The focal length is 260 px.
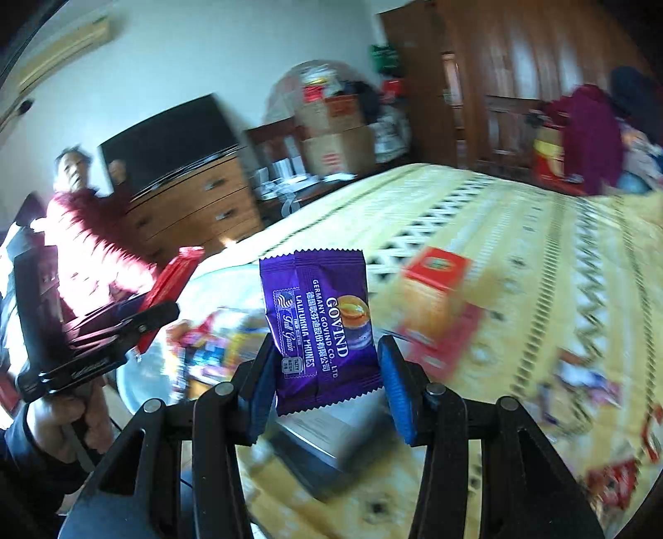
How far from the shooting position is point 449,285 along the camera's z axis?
29.2cm

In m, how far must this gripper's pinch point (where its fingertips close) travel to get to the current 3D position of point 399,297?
0.39

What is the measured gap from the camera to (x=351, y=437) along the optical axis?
20.8 centimetres

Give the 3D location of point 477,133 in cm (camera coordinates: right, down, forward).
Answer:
(112.2, -108.7, 147.3)

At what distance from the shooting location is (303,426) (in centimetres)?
20.1

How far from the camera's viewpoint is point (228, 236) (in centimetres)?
130.5

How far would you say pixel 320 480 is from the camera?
198 millimetres

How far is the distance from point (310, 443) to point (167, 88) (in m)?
1.92

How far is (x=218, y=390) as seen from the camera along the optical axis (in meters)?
0.07

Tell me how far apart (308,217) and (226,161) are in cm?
67.2

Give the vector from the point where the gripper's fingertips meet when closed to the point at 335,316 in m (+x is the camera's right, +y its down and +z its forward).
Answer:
(0.001, -0.018, -0.016)

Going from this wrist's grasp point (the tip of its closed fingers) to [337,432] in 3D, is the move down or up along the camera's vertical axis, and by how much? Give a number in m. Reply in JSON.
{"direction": "down", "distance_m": 0.099}

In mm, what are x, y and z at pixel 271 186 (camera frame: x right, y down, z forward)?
(-360, -545, 1459)

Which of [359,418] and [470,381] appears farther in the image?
[470,381]

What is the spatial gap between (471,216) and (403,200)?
0.855 feet

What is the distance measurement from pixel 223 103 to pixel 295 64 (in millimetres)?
697

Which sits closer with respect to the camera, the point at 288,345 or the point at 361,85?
the point at 288,345

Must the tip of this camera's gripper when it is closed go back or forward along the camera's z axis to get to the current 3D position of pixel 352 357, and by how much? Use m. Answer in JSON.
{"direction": "back", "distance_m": 0.021}

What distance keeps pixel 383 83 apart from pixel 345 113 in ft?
3.52

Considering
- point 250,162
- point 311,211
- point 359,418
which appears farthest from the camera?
point 250,162

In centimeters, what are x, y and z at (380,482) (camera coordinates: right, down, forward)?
(6.1, 25.5, 23.4)

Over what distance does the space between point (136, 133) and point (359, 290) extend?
1692 millimetres

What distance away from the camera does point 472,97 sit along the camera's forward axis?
133.2 centimetres

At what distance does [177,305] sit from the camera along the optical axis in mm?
205

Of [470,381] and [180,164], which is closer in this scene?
[470,381]

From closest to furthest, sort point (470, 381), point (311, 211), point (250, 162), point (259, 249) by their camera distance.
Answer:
point (470, 381)
point (259, 249)
point (311, 211)
point (250, 162)

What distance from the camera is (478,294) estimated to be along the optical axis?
1.465 ft
